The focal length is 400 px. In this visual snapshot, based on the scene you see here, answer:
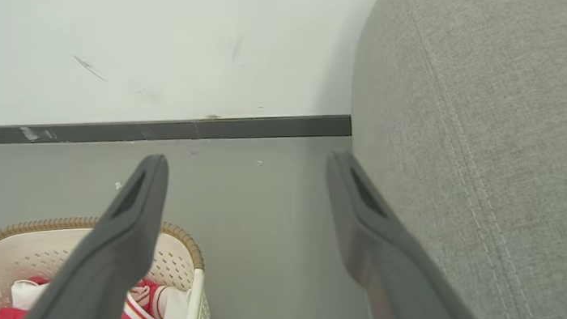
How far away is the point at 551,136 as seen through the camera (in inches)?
7.93

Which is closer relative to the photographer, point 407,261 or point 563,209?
point 407,261

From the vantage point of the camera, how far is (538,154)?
0.199 meters

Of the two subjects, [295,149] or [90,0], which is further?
[295,149]

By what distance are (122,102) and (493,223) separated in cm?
59.8

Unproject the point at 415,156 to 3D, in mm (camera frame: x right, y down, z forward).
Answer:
(80, -2, 258)

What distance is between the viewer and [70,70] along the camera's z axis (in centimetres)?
60.2

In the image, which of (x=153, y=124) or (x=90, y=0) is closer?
(x=90, y=0)

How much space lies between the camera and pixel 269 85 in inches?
23.91

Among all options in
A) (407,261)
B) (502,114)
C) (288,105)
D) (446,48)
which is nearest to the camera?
(407,261)

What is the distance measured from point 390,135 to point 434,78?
0.162ft

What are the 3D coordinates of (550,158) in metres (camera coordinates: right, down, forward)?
(0.118, -0.001, 0.195)

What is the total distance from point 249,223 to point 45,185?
14.92 inches

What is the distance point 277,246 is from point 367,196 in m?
0.480

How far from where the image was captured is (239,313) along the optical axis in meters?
0.497

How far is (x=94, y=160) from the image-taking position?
0.690m

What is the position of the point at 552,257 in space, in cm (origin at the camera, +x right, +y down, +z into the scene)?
(10.4, 3.8, 17.2)

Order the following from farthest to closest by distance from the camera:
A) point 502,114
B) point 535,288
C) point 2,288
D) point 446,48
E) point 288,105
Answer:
point 288,105
point 2,288
point 446,48
point 502,114
point 535,288

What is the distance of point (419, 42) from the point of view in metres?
0.297

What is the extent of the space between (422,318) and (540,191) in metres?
0.150

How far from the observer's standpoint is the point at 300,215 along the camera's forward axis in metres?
0.588

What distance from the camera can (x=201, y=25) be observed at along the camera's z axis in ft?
1.748

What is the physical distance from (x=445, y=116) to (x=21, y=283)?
1.465ft
